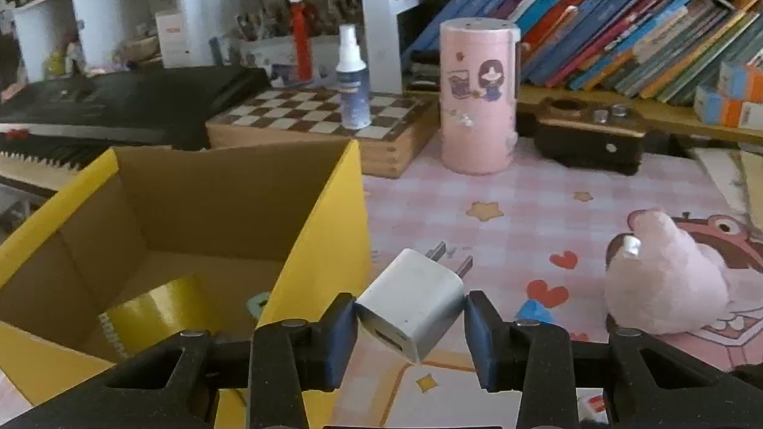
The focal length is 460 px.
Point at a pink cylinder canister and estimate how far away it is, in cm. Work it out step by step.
Location: (478, 97)
Opposite edges: (439, 96), (516, 96)
Span in pixels = 516 - 439 = 77 px
True span: about 8.1 cm
Distance from the camera = focal length * true span / span in pixels = 460 * 8.1 / 77 = 48.4 cm
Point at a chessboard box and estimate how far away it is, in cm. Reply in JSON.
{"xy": [320, 121], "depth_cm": 54.6}
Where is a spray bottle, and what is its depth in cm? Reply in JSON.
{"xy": [350, 79], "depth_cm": 48.3}
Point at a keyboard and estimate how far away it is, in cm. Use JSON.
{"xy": [104, 118], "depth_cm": 64.8}
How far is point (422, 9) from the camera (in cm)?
65.2
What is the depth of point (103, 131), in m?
0.629
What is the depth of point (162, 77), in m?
0.737
